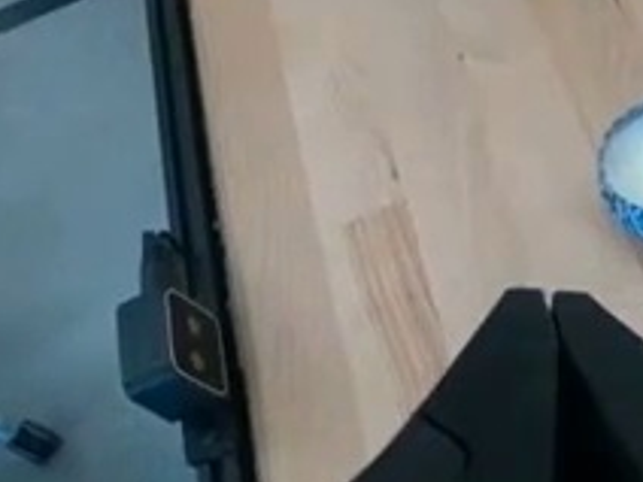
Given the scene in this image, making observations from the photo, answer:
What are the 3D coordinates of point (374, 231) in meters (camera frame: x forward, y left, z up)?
(0.487, -0.028, 0.005)

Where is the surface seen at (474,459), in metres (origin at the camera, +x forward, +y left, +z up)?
(0.068, -0.011, -0.015)

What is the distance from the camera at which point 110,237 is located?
5.458 ft

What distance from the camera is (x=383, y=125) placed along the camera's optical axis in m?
0.51

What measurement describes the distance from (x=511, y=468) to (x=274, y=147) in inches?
18.73

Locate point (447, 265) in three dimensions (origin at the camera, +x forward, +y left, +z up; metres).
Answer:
(0.463, -0.060, -0.011)

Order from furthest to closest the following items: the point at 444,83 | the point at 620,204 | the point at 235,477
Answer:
the point at 444,83
the point at 235,477
the point at 620,204

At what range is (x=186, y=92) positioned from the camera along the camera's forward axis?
1.885ft

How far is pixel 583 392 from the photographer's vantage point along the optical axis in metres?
0.08

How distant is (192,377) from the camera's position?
1.433 feet

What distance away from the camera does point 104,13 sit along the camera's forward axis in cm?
193.6

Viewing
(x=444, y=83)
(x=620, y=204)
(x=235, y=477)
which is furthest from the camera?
(x=444, y=83)

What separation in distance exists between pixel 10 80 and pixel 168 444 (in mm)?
857

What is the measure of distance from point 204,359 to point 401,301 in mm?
92

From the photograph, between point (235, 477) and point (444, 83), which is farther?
point (444, 83)

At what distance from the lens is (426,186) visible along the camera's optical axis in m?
0.49

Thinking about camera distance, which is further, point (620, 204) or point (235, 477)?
point (235, 477)

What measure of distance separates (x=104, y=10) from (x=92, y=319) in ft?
2.17

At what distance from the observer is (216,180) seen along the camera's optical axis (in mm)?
542

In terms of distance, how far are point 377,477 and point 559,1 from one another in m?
0.48

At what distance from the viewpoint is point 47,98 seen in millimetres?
1877

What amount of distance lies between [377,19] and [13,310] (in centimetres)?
125.6
